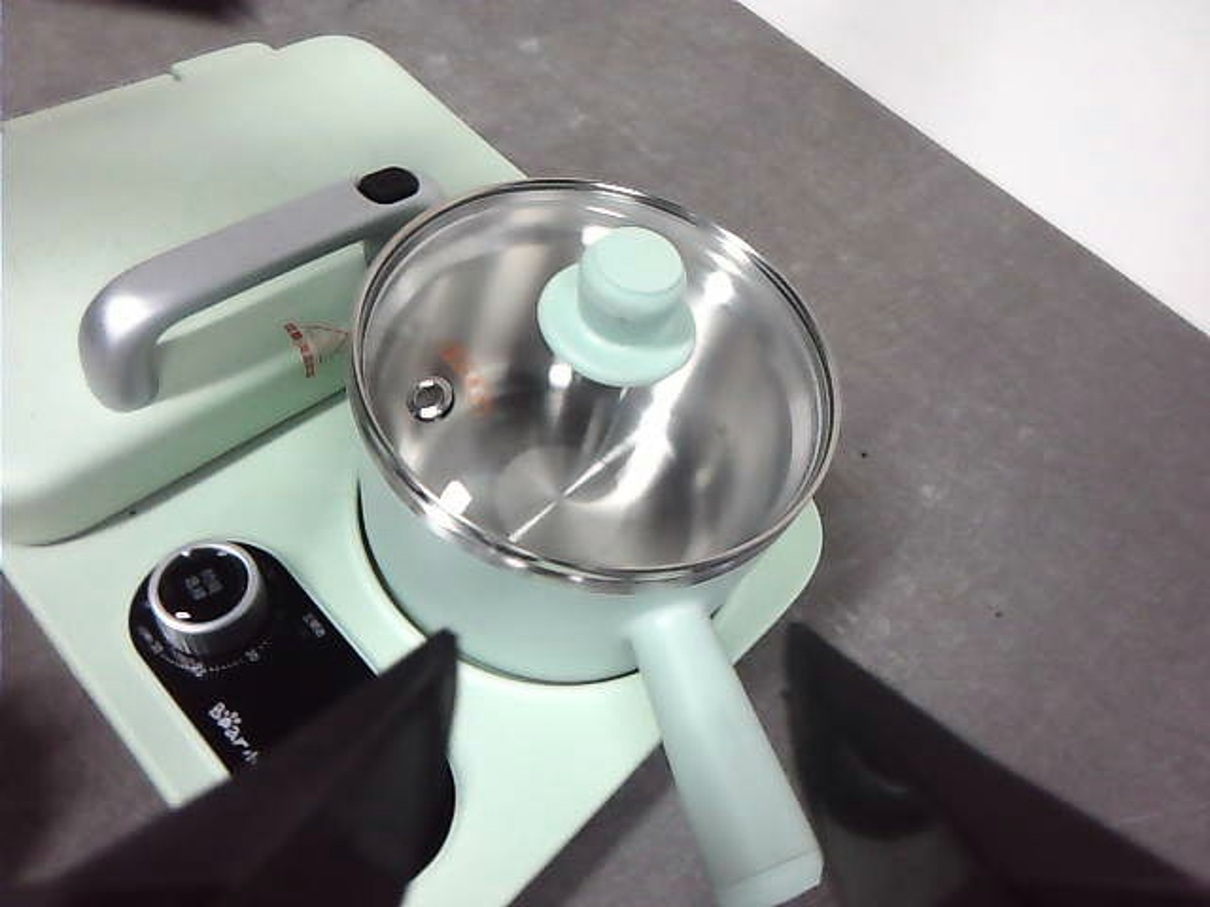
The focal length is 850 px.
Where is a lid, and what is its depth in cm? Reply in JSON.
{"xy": [588, 369], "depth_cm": 24.9}
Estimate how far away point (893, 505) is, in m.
0.451
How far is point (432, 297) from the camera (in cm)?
29.4
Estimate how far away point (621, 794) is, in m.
0.341
